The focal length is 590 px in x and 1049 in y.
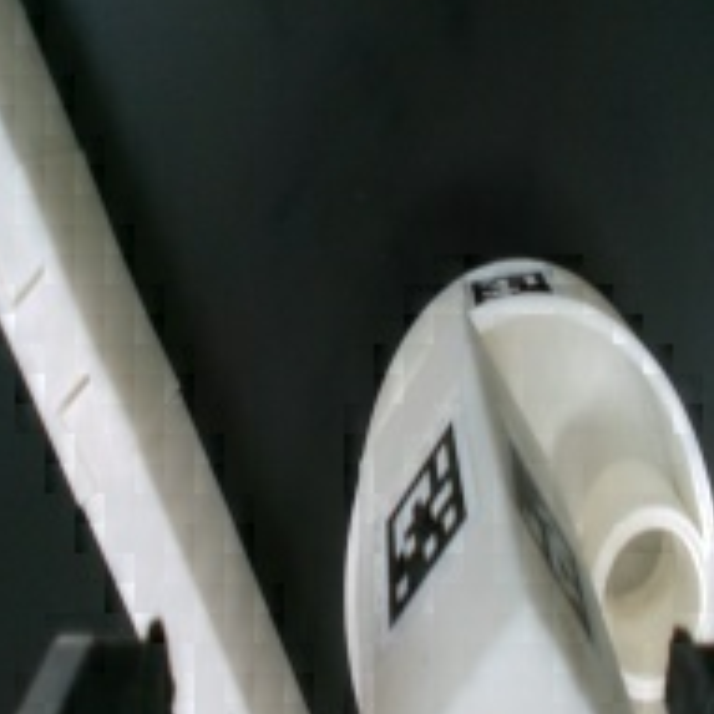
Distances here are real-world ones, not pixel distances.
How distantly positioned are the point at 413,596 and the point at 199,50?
0.384 feet

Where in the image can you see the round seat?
(517,442)

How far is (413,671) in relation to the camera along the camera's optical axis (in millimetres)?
99

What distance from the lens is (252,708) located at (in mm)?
177

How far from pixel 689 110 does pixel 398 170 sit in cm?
8.3

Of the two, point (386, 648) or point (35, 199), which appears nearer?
point (386, 648)

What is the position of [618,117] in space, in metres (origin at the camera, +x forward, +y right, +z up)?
(0.167, 0.075, 0.039)

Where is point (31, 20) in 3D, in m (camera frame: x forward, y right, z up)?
(0.181, -0.097, 0.057)

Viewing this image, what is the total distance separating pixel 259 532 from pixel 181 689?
0.04 metres

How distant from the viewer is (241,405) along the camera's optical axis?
0.19 meters

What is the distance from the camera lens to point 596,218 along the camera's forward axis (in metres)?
0.17

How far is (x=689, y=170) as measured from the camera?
16.7 cm

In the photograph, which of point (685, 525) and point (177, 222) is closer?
point (685, 525)

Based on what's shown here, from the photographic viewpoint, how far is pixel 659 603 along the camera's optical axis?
0.17m

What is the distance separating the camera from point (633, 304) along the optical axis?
174 millimetres

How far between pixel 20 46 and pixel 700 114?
0.633ft

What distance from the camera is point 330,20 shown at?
172 millimetres

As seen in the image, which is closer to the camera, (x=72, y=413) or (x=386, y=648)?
(x=386, y=648)
